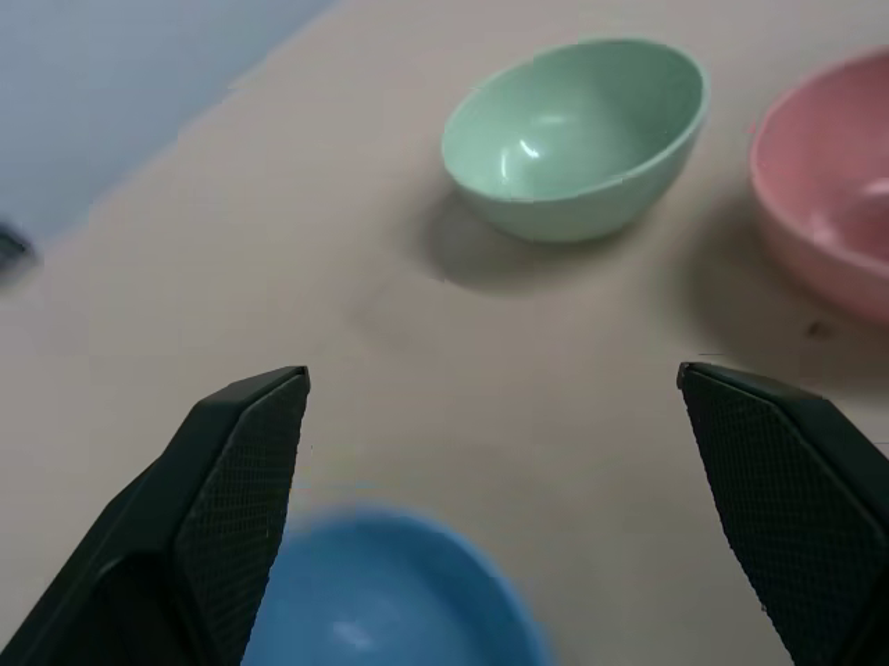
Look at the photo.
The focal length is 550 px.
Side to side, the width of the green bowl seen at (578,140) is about 12.4 cm.
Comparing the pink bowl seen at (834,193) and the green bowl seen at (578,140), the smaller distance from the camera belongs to the pink bowl.
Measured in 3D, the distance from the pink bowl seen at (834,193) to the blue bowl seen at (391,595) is 25.3 cm.
